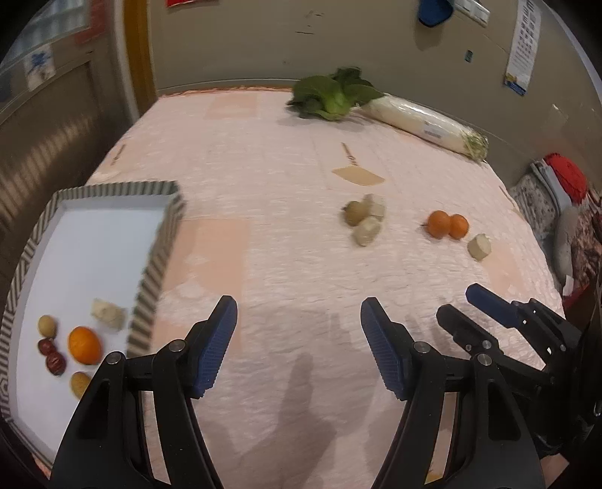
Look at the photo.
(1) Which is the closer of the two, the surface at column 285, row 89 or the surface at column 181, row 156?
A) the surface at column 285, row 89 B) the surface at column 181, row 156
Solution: B
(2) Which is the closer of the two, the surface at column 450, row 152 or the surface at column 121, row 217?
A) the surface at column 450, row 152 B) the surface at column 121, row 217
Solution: B
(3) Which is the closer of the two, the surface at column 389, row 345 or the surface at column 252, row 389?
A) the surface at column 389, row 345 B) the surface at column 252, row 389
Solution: A
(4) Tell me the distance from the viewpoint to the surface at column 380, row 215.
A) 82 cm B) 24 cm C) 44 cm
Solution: B
